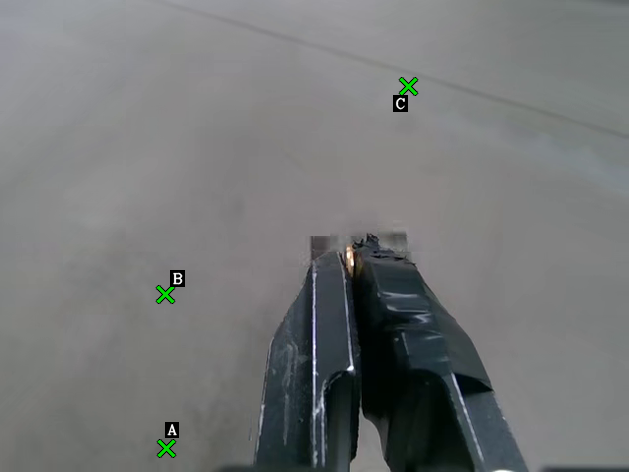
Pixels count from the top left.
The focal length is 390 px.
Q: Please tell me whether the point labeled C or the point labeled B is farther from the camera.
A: point labeled C
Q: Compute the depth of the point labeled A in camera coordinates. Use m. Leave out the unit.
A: 0.109
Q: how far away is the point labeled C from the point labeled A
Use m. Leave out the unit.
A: 0.177
